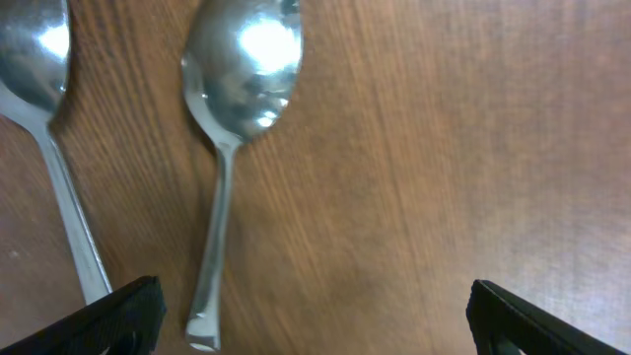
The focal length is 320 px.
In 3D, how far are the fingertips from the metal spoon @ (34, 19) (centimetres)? 14.6
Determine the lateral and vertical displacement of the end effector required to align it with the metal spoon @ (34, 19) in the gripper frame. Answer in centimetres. left: 10.8 / up: 7.5
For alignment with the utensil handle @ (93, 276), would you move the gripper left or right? left
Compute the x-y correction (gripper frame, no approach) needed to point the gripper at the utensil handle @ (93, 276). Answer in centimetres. left: 11.5 / down: 4.5
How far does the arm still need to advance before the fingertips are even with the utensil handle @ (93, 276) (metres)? 0.056
